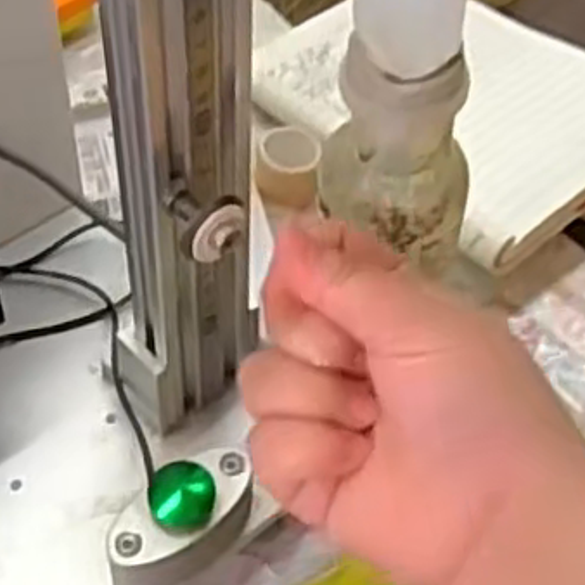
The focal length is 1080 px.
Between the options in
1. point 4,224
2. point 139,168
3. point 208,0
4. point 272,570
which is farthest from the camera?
point 4,224

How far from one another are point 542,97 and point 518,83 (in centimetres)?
1.7

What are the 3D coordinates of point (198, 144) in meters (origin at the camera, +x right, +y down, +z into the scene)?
(-0.029, -0.045, 0.323)

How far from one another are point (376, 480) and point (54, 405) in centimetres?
17.0

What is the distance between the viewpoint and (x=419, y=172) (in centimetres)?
35.2

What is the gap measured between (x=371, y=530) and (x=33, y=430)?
0.556 feet

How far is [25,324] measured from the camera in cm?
45.5

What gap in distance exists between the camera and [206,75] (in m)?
0.304

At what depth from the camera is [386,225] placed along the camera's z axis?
0.358 meters

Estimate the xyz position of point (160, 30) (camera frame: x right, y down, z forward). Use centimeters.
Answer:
(-3.5, -6.9, 28.1)

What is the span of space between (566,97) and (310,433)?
0.928 ft

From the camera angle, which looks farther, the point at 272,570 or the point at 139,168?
the point at 272,570

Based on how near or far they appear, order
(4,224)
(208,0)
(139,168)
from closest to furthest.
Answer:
(208,0) → (139,168) → (4,224)

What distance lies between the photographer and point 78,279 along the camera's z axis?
18.55 inches

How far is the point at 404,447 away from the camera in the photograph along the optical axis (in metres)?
0.310

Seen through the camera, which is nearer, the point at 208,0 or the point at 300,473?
the point at 208,0

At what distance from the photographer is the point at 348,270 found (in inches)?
12.18

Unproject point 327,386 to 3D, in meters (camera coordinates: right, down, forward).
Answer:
(0.010, 0.027, 0.319)

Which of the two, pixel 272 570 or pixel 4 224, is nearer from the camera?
pixel 272 570

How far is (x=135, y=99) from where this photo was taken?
29.4cm

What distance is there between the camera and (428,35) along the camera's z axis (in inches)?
12.11

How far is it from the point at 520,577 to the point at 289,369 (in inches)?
3.33
